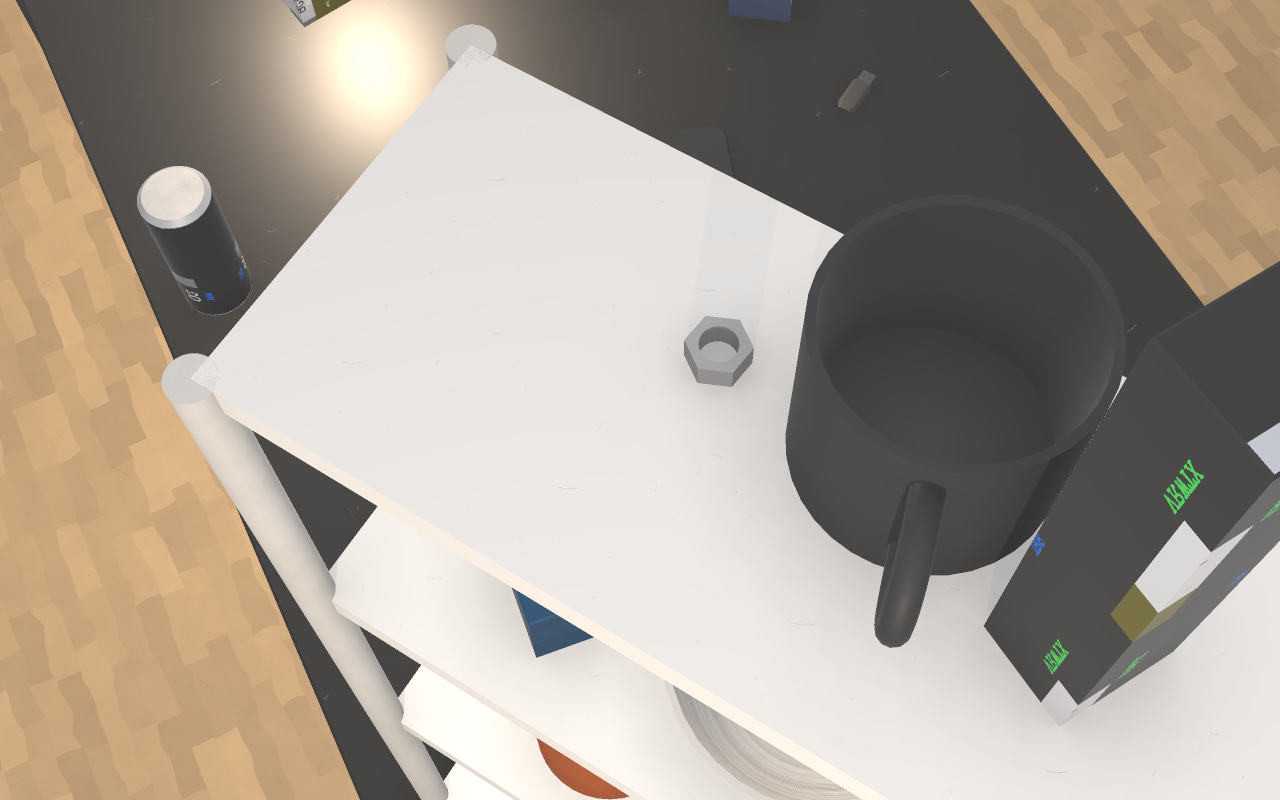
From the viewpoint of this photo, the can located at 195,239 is 44.9 in away.
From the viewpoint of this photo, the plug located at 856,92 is 51.8 in away.
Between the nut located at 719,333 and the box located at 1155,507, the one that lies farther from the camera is the nut.
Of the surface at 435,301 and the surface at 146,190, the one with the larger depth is the surface at 146,190.
